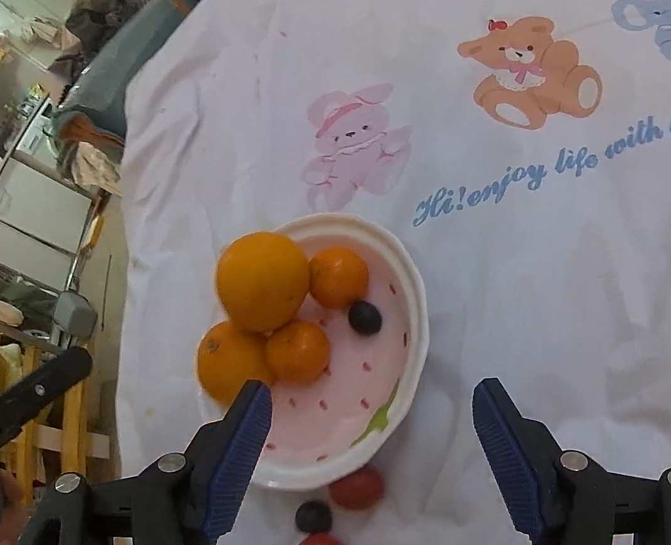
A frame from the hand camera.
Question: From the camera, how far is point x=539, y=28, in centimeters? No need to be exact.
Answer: 26cm

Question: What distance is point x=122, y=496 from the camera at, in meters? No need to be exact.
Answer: 0.07m

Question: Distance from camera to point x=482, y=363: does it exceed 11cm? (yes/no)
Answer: yes

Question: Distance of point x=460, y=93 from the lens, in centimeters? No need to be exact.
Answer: 28cm

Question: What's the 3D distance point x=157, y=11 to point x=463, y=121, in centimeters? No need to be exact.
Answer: 74cm

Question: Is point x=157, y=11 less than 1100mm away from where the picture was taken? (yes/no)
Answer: yes

